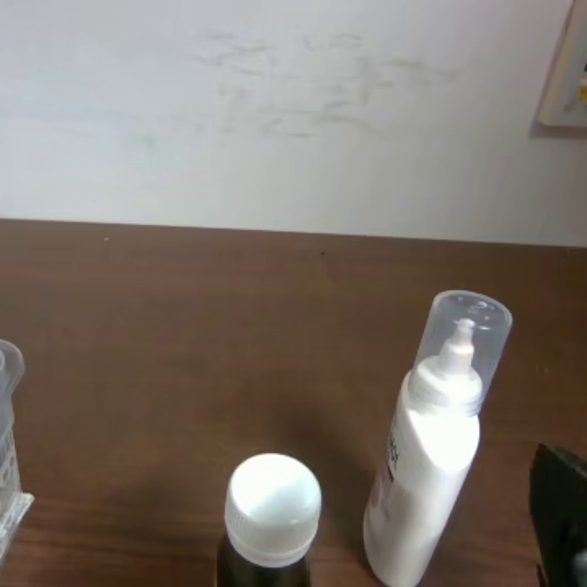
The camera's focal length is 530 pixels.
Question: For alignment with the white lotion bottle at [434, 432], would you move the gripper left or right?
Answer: right

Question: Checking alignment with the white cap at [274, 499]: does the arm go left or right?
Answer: right

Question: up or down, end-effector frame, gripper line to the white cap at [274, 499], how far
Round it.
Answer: down: 5 centimetres

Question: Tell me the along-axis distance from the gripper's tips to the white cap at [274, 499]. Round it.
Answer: 5 centimetres

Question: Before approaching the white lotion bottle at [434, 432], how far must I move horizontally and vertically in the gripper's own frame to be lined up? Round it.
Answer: right: 8 centimetres and down: 7 centimetres

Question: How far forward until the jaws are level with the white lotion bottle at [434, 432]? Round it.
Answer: 10 centimetres

